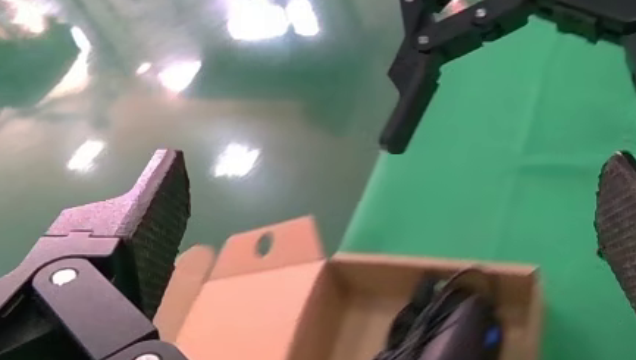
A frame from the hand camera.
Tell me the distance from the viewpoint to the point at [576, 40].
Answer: ~743 mm.
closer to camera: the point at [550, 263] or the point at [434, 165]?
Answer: The point at [550, 263].
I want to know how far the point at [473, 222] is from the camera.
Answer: ~619 mm.
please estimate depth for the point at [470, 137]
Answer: ~698 mm.
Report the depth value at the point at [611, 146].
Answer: ~621 mm.
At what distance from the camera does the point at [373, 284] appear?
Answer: ~572 mm.
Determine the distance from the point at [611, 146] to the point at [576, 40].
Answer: ~182 mm.
